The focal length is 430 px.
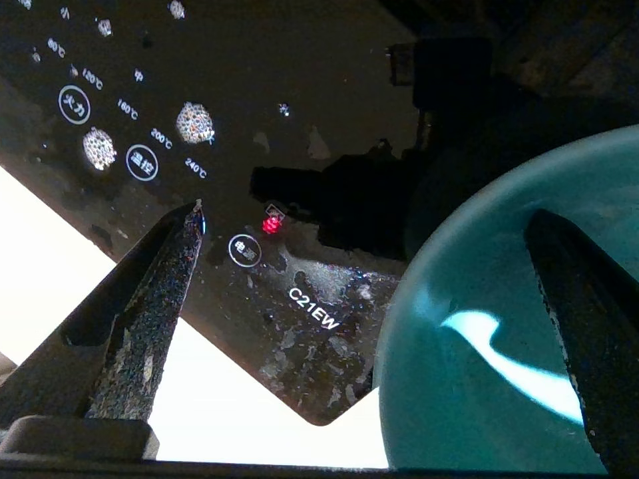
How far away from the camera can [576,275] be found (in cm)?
9.5

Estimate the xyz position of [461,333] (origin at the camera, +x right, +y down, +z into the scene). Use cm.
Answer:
(4.4, 2.9, 13.2)

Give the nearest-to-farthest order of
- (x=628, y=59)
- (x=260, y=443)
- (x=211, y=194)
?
(x=628, y=59) → (x=211, y=194) → (x=260, y=443)

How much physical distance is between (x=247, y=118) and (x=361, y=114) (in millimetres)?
34

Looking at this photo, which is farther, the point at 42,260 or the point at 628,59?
the point at 42,260

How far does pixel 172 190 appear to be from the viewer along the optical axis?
148 millimetres

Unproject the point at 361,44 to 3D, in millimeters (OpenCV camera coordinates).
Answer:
(11, -50, 114)

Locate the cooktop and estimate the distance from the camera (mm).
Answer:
[307,99], 123 mm

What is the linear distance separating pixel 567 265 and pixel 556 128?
3.6 centimetres

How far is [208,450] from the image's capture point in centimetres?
19.6

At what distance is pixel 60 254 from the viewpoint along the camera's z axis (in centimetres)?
18.1

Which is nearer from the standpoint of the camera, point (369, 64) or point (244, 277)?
point (369, 64)

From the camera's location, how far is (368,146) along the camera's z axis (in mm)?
124

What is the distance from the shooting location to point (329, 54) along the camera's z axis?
11.7 centimetres

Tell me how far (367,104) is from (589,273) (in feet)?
0.225

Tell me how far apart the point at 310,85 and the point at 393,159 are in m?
0.031

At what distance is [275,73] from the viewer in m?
0.122

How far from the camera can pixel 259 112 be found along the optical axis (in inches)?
5.06
